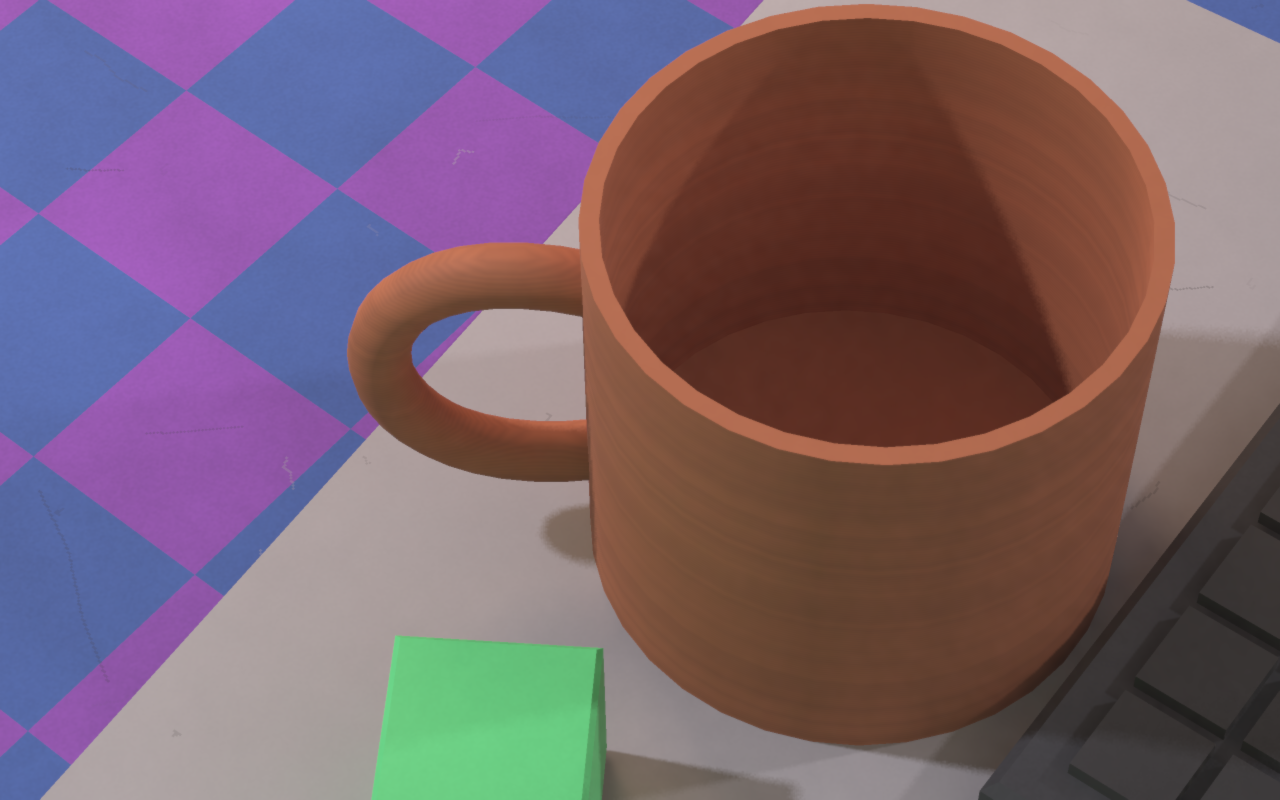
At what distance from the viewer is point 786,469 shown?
42.5 cm

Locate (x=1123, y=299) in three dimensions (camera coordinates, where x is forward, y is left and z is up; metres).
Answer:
(0.471, -0.075, 0.016)

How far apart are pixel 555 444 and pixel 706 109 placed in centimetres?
5.9

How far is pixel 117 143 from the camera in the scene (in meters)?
0.558

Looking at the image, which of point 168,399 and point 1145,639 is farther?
point 168,399

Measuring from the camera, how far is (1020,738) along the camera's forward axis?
0.469 m

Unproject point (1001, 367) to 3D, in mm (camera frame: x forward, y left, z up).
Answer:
(521, -62, 6)

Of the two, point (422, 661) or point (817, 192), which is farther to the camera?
point (817, 192)

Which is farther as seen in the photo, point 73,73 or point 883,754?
point 73,73

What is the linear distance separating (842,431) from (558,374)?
51 millimetres

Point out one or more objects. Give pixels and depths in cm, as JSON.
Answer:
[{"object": "mug", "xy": [836, 310], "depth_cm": 52.8}]

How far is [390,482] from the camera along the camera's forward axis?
513 mm

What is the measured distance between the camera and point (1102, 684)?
472 mm

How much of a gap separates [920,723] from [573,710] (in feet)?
0.200

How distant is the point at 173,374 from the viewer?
1.729 ft

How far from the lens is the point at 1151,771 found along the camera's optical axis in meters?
0.459

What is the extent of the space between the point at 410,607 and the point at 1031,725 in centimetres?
10.3

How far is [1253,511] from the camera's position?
49.1 centimetres
